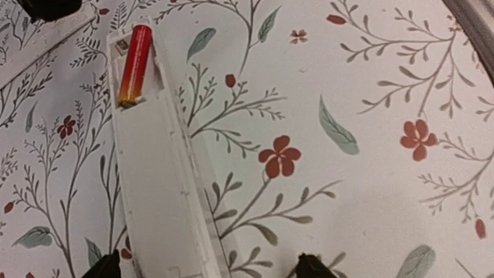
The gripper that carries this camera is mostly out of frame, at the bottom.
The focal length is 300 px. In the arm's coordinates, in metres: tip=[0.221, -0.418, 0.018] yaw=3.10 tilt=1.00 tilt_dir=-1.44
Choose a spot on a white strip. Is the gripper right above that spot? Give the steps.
White strip: pixel (54, 32)
Where the gripper would land: (208, 270)
Gap right in the picture ~ -0.137 m
Gap up in the picture ~ 0.171 m
Picture right, in the arm's axes = (cos(yaw), sin(yaw)) = (cos(3.10), sin(3.10)) = (-0.999, 0.042)
Picture up, in the arm's axes = (-sin(yaw), cos(yaw)) = (-0.042, -0.999)
Move = gap right * picture right + gap up * picture up = -0.137 * (-0.999, 0.042) + 0.171 * (-0.042, -0.999) = (0.130, -0.177) m
New position = tip + move = (0.221, -0.418) + (0.130, -0.177) = (0.351, -0.595) m
Distance to move = sqrt(0.130**2 + (-0.177)**2) = 0.220 m
Lined up (within 0.02 m)? 0.220 >= 0.02, so no
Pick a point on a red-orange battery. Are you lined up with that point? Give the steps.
Red-orange battery: pixel (135, 67)
Where the gripper would land: (208, 270)
Gap right in the picture ~ -0.034 m
Gap up in the picture ~ 0.089 m
Picture right, in the arm's axes = (cos(yaw), sin(yaw)) = (cos(3.10), sin(3.10)) = (-0.999, 0.042)
Picture up, in the arm's axes = (-sin(yaw), cos(yaw)) = (-0.042, -0.999)
Move = gap right * picture right + gap up * picture up = -0.034 * (-0.999, 0.042) + 0.089 * (-0.042, -0.999) = (0.030, -0.090) m
New position = tip + move = (0.221, -0.418) + (0.030, -0.090) = (0.251, -0.508) m
Distance to move = sqrt(0.030**2 + (-0.090)**2) = 0.095 m
Lined up (within 0.02 m)? 0.095 >= 0.02, so no
